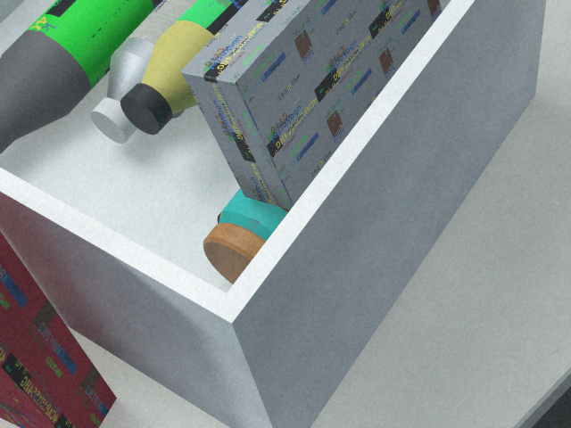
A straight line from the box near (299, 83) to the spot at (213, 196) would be 15.4 cm long.
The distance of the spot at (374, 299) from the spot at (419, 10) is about 17.6 cm.
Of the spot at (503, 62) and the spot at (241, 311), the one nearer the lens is the spot at (241, 311).
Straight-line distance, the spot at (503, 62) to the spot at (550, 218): 10.6 cm.
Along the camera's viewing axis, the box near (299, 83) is 52.0 cm out.
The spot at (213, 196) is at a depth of 65.2 cm.
